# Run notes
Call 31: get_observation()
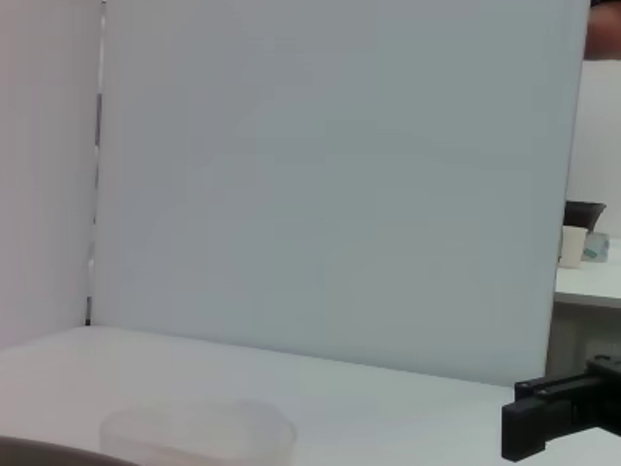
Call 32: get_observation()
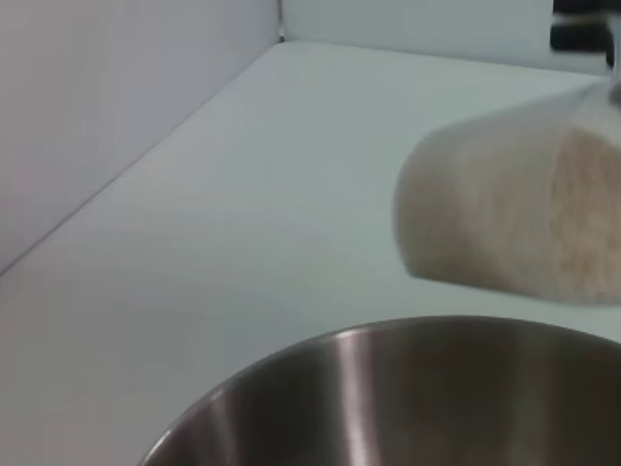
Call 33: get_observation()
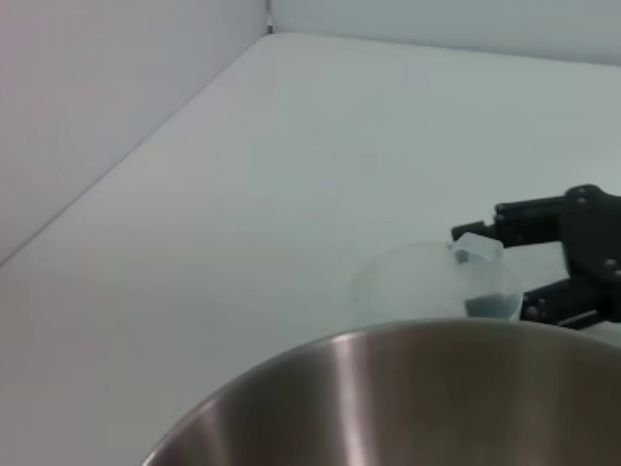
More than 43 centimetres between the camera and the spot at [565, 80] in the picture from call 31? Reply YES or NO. YES
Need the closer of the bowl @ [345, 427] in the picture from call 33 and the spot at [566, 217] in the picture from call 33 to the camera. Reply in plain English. The bowl @ [345, 427] in the picture from call 33 is closest.
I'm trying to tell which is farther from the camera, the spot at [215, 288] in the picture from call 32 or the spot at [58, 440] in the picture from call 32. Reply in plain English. My answer is the spot at [215, 288] in the picture from call 32.
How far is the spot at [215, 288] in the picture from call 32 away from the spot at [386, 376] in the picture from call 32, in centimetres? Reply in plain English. I get 19.5 centimetres.
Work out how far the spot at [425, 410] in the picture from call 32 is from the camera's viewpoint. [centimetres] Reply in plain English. Its depth is about 37.8 centimetres.
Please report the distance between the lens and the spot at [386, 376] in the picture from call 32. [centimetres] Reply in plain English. The depth is 37.4 centimetres.
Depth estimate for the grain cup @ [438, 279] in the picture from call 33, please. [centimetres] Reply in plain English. Looks like 52.5 centimetres.
